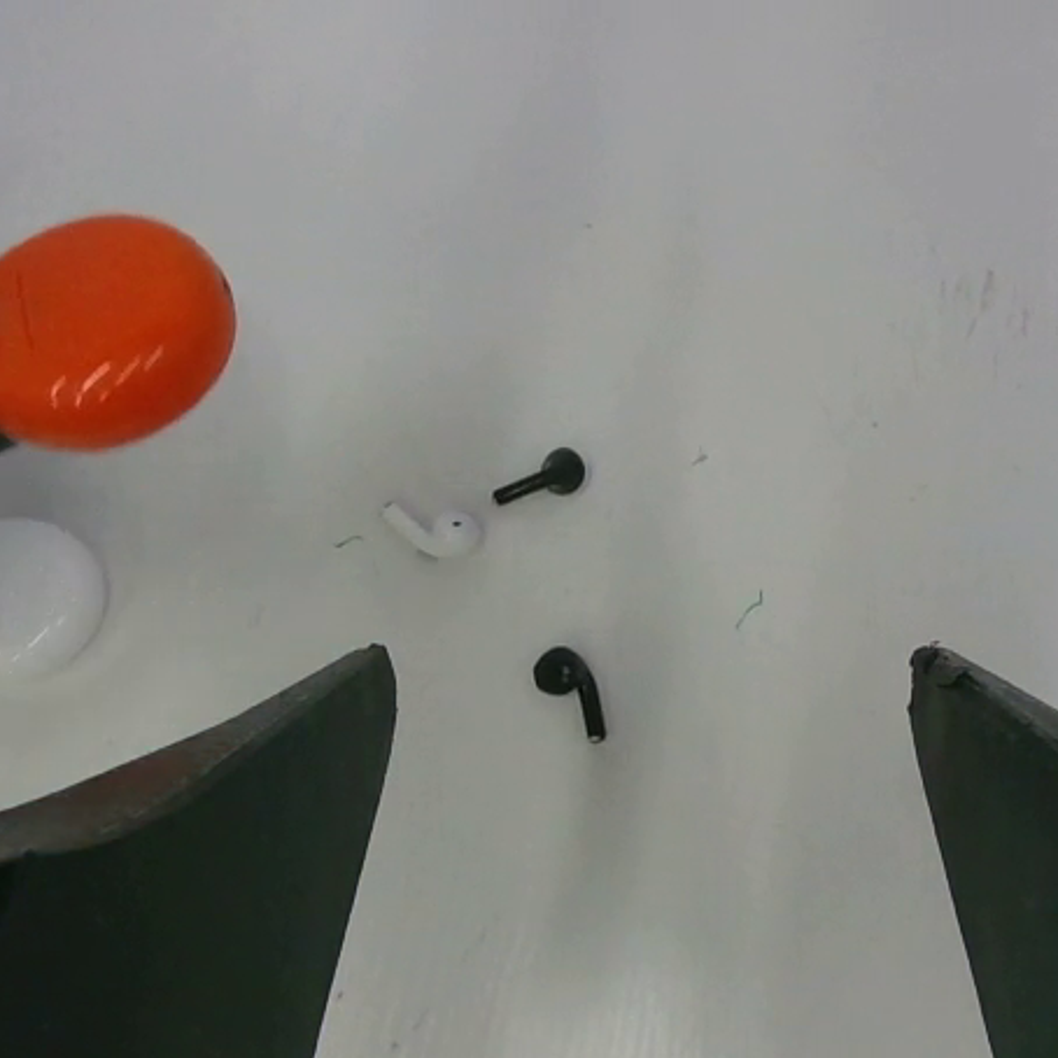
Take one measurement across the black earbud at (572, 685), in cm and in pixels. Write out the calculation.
True span ≈ 2.6 cm
Edge pixels: (544, 657), (603, 716)
Span in the image = √((603 - 544)² + (716 - 657)²) = 83 px
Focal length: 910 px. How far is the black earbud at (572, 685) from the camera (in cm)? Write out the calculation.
Distance = focal length × true span / span in the image = 910 × 2.6 / 83 = 28.5 cm
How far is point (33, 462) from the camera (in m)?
0.289
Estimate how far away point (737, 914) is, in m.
0.278
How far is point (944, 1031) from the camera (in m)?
0.277
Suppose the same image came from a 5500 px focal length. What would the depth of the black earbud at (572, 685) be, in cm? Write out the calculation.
Distance = focal length × true span / span in the image = 5500 × 2.6 / 83 = 172.3 cm
